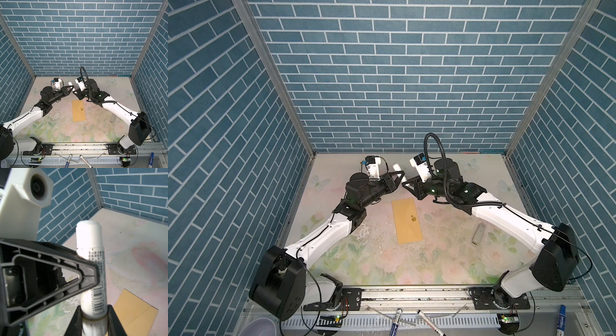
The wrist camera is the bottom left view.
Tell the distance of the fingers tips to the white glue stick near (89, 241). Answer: 64 millimetres
